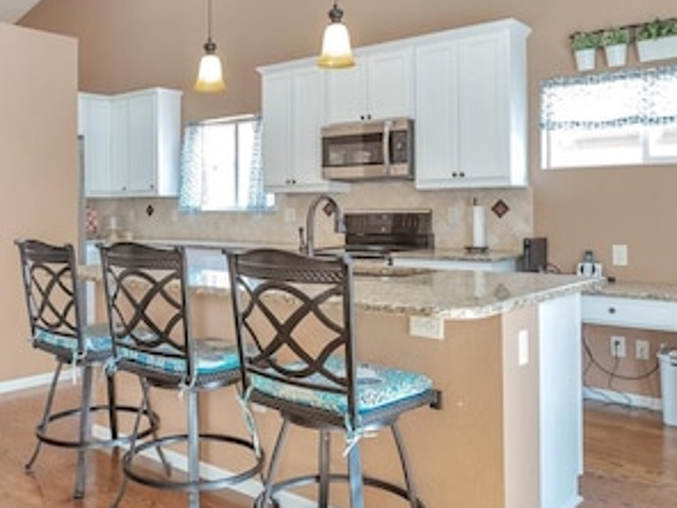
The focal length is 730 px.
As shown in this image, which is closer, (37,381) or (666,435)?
(666,435)

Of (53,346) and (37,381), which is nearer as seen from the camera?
(53,346)

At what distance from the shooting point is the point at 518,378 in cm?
253

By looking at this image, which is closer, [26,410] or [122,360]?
[122,360]

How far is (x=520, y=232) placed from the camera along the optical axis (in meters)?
4.98

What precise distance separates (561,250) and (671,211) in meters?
0.67

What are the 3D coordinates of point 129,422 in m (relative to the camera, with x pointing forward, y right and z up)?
(3.77, -1.10, -0.87)

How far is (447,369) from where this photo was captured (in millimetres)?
2573

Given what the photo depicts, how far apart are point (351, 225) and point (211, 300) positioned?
8.18ft

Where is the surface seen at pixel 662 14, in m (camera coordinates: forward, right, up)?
(4.38, 1.85, 1.40)

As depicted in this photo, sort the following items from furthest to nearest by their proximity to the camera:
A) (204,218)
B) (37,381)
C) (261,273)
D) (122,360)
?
(204,218)
(37,381)
(122,360)
(261,273)

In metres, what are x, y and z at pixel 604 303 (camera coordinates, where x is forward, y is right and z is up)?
(4.21, 1.43, -0.25)

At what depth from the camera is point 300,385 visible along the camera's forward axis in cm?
220

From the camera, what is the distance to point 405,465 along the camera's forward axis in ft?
8.05

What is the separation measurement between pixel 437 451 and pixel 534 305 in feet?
1.98

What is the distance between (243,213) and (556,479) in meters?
4.10

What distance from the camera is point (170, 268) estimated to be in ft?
8.23

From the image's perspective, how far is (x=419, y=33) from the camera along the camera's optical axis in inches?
210

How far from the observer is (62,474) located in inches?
130

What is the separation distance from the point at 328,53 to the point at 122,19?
4900 mm

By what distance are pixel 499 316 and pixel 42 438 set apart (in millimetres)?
2011

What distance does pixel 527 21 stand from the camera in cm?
485

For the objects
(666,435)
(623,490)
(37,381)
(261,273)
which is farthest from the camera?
(37,381)
